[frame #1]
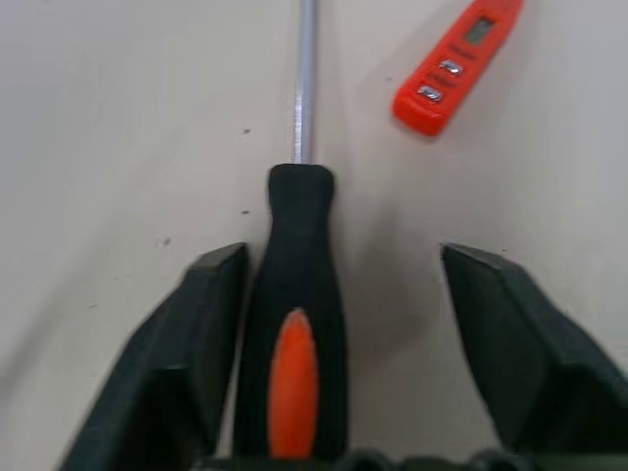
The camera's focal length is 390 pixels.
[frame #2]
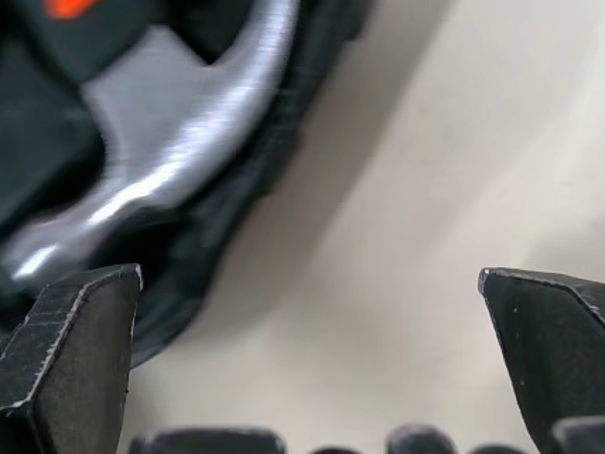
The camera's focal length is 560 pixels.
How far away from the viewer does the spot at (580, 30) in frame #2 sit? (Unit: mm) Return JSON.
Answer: {"answer_mm": 144}
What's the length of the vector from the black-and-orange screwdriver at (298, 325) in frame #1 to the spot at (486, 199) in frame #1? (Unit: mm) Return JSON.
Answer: {"answer_mm": 68}
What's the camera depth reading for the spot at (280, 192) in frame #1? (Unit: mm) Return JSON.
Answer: {"answer_mm": 101}
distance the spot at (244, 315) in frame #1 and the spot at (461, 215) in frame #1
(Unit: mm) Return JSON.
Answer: {"answer_mm": 66}
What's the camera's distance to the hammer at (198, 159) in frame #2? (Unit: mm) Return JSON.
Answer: {"answer_mm": 122}
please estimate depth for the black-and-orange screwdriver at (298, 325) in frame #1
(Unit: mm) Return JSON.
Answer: {"answer_mm": 82}
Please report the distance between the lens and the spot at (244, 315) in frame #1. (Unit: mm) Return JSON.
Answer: {"answer_mm": 96}
